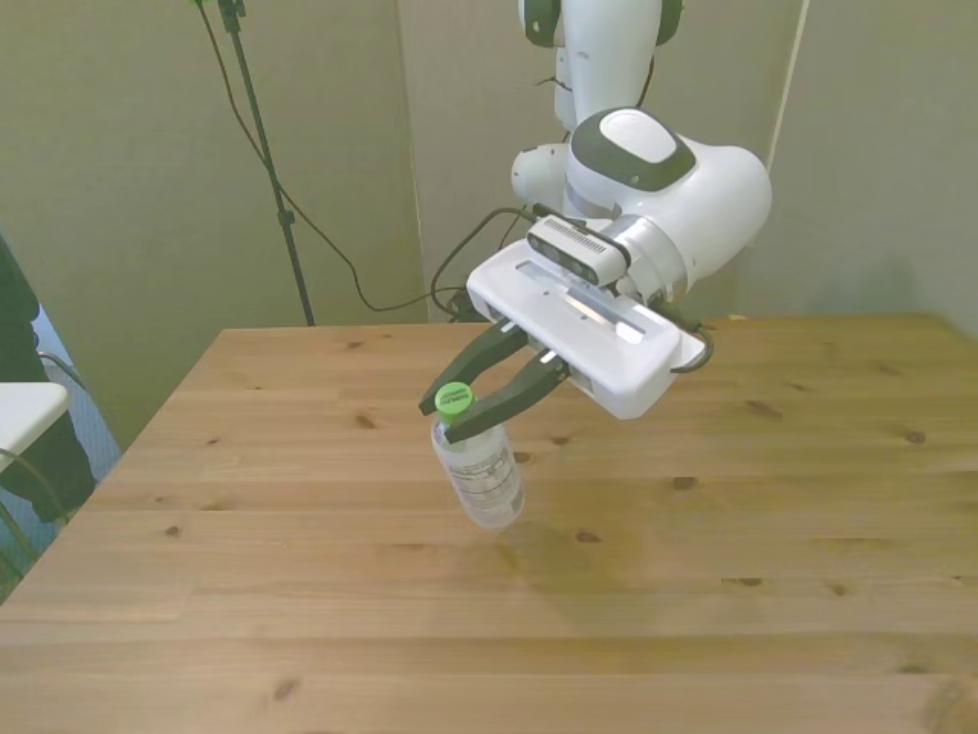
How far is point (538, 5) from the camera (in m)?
0.756
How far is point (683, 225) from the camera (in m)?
0.471
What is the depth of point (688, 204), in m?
0.475
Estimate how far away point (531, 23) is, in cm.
78.3
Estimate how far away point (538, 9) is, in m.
0.760
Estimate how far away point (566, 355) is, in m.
0.437
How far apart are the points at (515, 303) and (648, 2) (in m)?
0.363
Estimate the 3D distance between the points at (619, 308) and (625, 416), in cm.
8.6
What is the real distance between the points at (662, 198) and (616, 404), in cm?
18.6
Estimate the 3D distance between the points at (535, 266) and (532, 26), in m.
0.450
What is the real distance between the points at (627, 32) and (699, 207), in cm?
25.5
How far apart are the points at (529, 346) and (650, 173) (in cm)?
16.9
